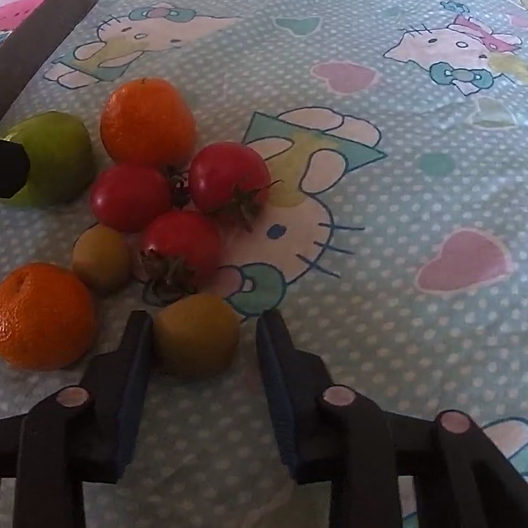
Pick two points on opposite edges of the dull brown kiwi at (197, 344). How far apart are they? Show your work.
Physical size: about 2.6 cm
Endpoints: (197, 293), (197, 378)
Size in pixels = 378 - 293 = 85 px
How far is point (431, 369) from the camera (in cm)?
9.8
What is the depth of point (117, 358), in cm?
9.3
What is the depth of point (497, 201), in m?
0.130
